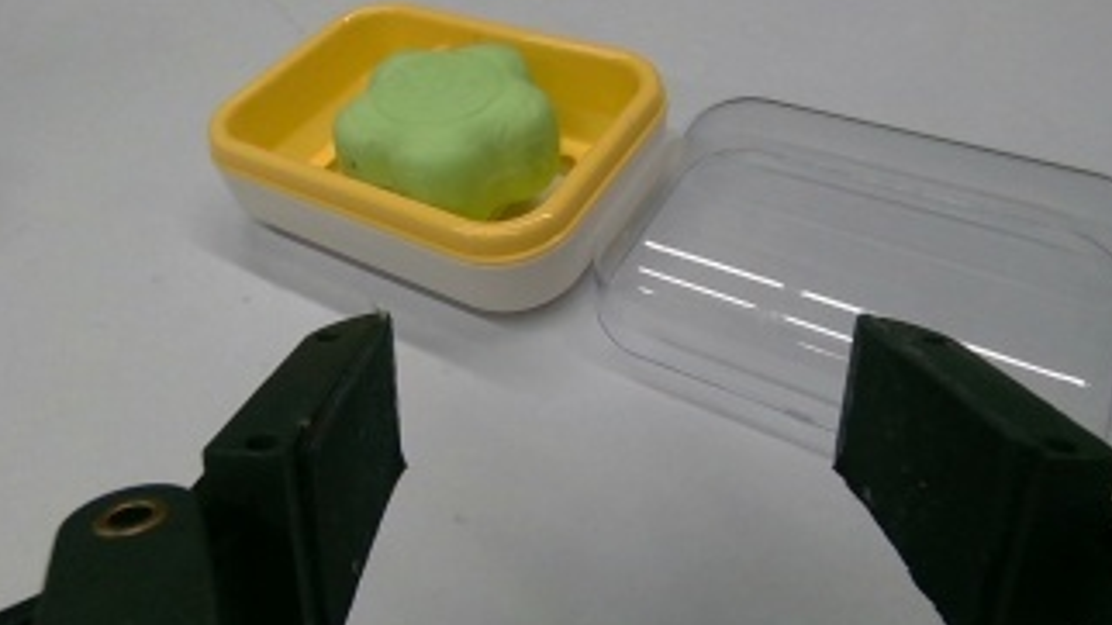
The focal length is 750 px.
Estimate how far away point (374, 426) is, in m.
0.09
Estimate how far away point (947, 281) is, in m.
0.21
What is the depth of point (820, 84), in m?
0.27
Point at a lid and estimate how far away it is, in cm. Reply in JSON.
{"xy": [827, 219], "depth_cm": 22.8}
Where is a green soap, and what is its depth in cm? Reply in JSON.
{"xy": [447, 136], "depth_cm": 20.1}
